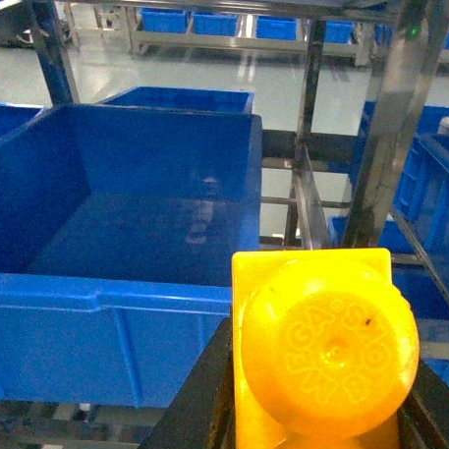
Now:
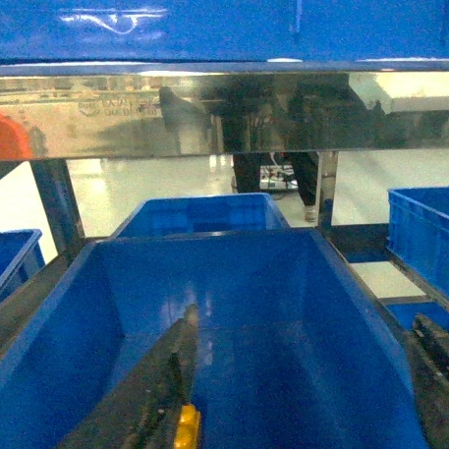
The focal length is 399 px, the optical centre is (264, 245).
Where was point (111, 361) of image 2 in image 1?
[72, 206]
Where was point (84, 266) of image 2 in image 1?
[48, 118]
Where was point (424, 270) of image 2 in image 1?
hidden
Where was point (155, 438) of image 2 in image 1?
on the gripper
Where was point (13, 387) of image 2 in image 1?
out of view
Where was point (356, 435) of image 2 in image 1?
hidden
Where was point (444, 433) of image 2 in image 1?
on the gripper
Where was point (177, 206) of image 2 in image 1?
[167, 94]
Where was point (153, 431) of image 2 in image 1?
on the gripper
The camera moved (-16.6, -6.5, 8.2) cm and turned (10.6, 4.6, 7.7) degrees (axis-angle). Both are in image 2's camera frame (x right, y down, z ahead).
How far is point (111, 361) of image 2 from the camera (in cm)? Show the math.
In image 1: (72, 206)
Lens distortion: small
Corrected for the turn = (72, 206) rotated by (-10.6, -4.6, -7.7) degrees = (31, 309)
Disparity in x = 31 - 111 = -80 px
Pixels from centre = 31 - 264 = -233 px
Depth = (focal length * move right - pixels from centre * move ahead) / disparity = (399 * (-16.6) - (-233) * 8.2) / (-80) = (-6623.4 - (-1910.6)) / (-80) = -4712.8 / (-80) = 58.9 cm
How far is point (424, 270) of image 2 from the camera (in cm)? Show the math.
In image 1: hidden, so can't triangulate
Depth by eye ~ 89.6 cm
